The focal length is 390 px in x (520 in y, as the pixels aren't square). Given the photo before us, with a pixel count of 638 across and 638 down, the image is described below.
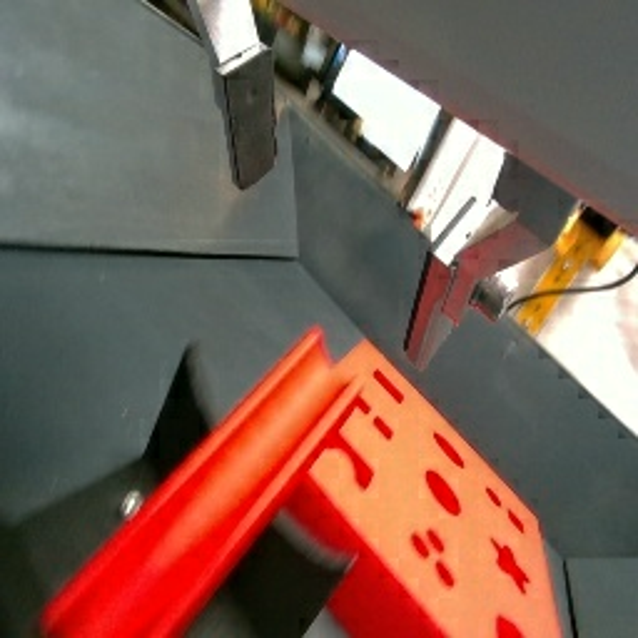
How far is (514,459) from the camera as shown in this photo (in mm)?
525

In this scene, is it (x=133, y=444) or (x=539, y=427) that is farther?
(x=539, y=427)

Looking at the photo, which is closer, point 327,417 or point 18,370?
point 327,417

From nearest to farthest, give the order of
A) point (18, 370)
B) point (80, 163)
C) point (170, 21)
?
point (18, 370) → point (80, 163) → point (170, 21)

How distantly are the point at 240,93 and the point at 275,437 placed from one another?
0.121 meters

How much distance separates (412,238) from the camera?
589 millimetres

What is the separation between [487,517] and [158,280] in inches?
13.63

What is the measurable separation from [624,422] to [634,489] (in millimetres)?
81

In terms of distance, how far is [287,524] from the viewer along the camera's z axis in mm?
192

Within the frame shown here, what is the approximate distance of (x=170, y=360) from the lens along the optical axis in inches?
12.46

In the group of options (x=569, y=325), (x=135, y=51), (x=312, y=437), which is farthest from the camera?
(x=569, y=325)

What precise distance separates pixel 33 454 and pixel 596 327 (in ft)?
2.152

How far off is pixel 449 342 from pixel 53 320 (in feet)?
1.581

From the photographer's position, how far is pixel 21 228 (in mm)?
292

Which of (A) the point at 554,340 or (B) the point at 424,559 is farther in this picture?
(A) the point at 554,340

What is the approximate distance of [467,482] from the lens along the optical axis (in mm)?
364

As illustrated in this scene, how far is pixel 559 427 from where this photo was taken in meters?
0.510

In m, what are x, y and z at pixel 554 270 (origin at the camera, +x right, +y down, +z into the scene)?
(0.358, -0.054, 0.568)

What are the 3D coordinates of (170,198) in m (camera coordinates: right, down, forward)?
(-0.154, -0.099, 0.422)

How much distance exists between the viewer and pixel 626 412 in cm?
52.8

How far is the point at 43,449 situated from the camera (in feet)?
0.689

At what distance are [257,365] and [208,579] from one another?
0.235m

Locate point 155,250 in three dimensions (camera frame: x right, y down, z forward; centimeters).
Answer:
(-16.1, -5.3, 40.0)
